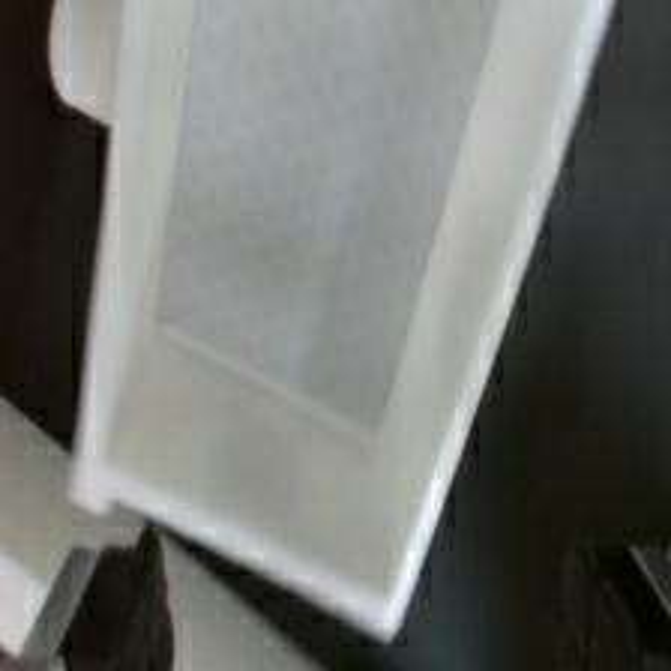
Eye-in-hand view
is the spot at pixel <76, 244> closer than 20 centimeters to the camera yes
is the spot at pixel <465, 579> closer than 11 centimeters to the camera no
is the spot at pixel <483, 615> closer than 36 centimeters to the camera yes
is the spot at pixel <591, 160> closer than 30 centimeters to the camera yes
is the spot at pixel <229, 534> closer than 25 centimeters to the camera yes
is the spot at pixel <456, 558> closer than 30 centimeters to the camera yes
